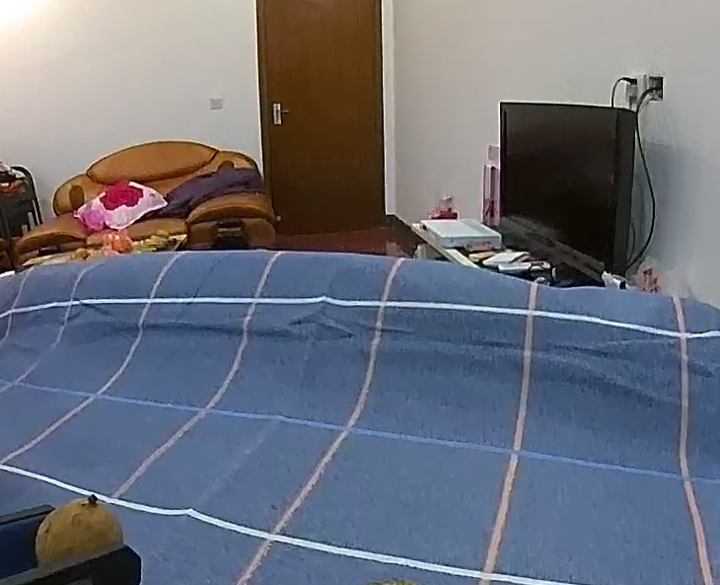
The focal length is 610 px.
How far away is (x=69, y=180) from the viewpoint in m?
3.982

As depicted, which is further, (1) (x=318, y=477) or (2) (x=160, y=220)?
(2) (x=160, y=220)

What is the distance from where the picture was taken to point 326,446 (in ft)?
0.988

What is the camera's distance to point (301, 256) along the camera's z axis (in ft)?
1.388

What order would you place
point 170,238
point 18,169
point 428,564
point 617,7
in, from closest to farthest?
point 428,564 < point 617,7 < point 170,238 < point 18,169

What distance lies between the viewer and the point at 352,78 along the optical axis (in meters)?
4.327

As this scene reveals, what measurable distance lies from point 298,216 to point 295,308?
164.36 inches

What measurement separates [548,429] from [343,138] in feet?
14.153

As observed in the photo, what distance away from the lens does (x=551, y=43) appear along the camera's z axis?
202.0cm

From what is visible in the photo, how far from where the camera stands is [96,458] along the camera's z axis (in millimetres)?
299

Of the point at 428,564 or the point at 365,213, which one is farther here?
the point at 365,213

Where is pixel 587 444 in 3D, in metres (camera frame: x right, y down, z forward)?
(0.117, 0.074, 0.289)

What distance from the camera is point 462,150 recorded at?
3.093 metres

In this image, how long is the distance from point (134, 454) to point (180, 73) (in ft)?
13.945

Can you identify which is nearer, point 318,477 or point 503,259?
point 318,477

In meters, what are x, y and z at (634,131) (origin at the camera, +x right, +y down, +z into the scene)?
(0.679, -0.446, 1.407)

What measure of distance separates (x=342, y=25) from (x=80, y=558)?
4570 millimetres

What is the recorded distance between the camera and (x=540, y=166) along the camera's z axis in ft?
6.106

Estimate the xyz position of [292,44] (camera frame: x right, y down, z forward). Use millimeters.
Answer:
(-490, -1838, 4165)

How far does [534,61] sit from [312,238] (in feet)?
8.077

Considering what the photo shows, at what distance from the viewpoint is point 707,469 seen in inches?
10.39

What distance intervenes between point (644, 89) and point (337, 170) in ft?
10.330

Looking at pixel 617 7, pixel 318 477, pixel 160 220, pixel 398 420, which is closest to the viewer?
pixel 318 477
